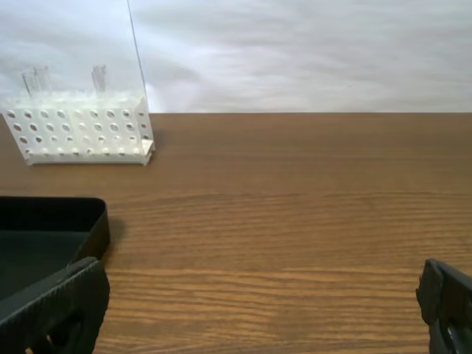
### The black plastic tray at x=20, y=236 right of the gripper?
no

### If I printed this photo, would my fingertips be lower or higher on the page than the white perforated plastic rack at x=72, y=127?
lower

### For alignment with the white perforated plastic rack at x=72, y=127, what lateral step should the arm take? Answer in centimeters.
28.1 cm to the left

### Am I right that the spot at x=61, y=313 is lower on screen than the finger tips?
yes

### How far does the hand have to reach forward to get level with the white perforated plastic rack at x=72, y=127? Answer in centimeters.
31.7 cm

